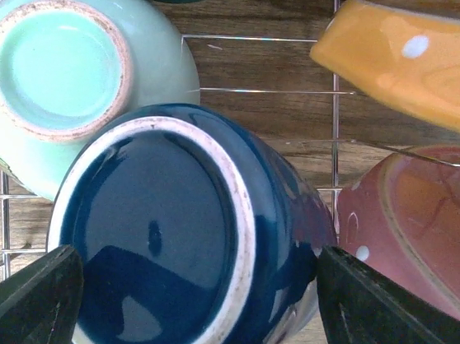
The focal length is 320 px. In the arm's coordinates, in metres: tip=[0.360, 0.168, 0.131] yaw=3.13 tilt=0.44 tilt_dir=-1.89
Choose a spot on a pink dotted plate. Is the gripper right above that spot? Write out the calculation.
Pink dotted plate: pixel (402, 225)
Going straight down, the gripper lands at: (199, 265)
Offset right in the picture ≈ 0.087 m
Offset up in the picture ≈ 0.003 m
Picture right, in the arm's axes = (cos(yaw), sin(yaw)) = (cos(3.13), sin(3.13)) = (-1.000, 0.012)
Picture up, in the arm's axes = (-sin(yaw), cos(yaw)) = (-0.012, -1.000)
Move = offset right × picture right + offset up × picture up = 0.087 × (-1.000, 0.012) + 0.003 × (-0.012, -1.000) = (-0.087, -0.002) m
New position = tip + move = (0.360, 0.168) + (-0.087, -0.002) = (0.273, 0.166) m
Distance to move = √((-0.087)² + (-0.002)²) = 0.087 m
Lined up (within 0.02 m)? 0.087 ≥ 0.02, so no
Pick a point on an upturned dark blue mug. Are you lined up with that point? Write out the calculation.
Upturned dark blue mug: pixel (163, 240)
Going straight down, the gripper lands at: (199, 265)
Offset right in the picture ≈ -0.011 m
Offset up in the picture ≈ 0.010 m
Picture right, in the arm's axes = (cos(yaw), sin(yaw)) = (cos(3.13), sin(3.13)) = (-1.000, 0.012)
Picture up, in the arm's axes = (-sin(yaw), cos(yaw)) = (-0.012, -1.000)
Move = offset right × picture right + offset up × picture up = -0.011 × (-1.000, 0.012) + 0.010 × (-0.012, -1.000) = (0.011, -0.010) m
New position = tip + move = (0.360, 0.168) + (0.011, -0.010) = (0.371, 0.158) m
Distance to move = √(0.011² + (-0.010)²) = 0.015 m
Lined up (within 0.02 m)? 0.015 < 0.02, so yes
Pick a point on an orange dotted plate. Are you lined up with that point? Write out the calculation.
Orange dotted plate: pixel (394, 58)
Going straight down, the gripper lands at: (199, 265)
Offset right in the picture ≈ 0.057 m
Offset up in the picture ≈ 0.062 m
Picture right, in the arm's axes = (cos(yaw), sin(yaw)) = (cos(3.13), sin(3.13)) = (-1.000, 0.012)
Picture up, in the arm's axes = (-sin(yaw), cos(yaw)) = (-0.012, -1.000)
Move = offset right × picture right + offset up × picture up = 0.057 × (-1.000, 0.012) + 0.062 × (-0.012, -1.000) = (-0.058, -0.061) m
New position = tip + move = (0.360, 0.168) + (-0.058, -0.061) = (0.302, 0.107) m
Distance to move = √((-0.058)² + (-0.061)²) = 0.084 m
Lined up (within 0.02 m)? 0.084 ≥ 0.02, so no
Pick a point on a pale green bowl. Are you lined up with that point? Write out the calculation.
Pale green bowl: pixel (64, 76)
Going straight down, the gripper lands at: (199, 265)
Offset right in the picture ≈ -0.046 m
Offset up in the picture ≈ 0.061 m
Picture right, in the arm's axes = (cos(yaw), sin(yaw)) = (cos(3.13), sin(3.13)) = (-1.000, 0.012)
Picture up, in the arm's axes = (-sin(yaw), cos(yaw)) = (-0.012, -1.000)
Move = offset right × picture right + offset up × picture up = -0.046 × (-1.000, 0.012) + 0.061 × (-0.012, -1.000) = (0.045, -0.062) m
New position = tip + move = (0.360, 0.168) + (0.045, -0.062) = (0.405, 0.106) m
Distance to move = √(0.045² + (-0.062)²) = 0.077 m
Lined up (within 0.02 m)? 0.077 ≥ 0.02, so no
